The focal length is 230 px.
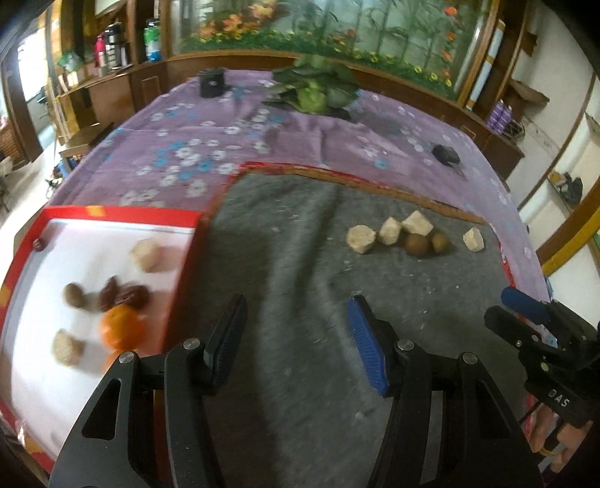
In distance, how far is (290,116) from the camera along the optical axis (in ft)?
1.171

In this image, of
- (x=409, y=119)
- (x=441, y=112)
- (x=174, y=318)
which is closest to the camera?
(x=174, y=318)

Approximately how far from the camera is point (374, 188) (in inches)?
10.11

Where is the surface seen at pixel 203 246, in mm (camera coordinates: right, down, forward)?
(-79, 1, 185)

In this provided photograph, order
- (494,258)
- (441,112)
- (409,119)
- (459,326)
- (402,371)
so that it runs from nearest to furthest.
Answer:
(402,371), (459,326), (494,258), (409,119), (441,112)

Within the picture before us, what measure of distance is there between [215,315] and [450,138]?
0.636 metres

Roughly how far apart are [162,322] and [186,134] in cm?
28.6

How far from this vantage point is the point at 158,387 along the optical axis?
0.201 feet

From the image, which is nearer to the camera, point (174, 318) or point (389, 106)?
point (174, 318)

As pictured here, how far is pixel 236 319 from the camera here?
0.095 metres

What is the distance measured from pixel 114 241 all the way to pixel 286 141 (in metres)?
0.255

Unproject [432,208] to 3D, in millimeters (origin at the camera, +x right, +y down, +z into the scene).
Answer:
(173, -47, 257)

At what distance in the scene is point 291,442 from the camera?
0.112 metres

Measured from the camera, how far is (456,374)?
0.192ft

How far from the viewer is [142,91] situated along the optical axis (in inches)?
35.72

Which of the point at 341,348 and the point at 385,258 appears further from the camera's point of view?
the point at 385,258

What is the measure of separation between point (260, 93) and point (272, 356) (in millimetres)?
491

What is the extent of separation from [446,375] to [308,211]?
0.604 feet

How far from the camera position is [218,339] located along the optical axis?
0.078 m

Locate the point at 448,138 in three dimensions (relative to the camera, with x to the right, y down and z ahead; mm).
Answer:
(385, -271, 450)

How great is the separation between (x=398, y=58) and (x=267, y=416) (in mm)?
1490

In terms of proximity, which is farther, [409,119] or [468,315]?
[409,119]

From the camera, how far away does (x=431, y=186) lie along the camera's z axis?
0.936ft
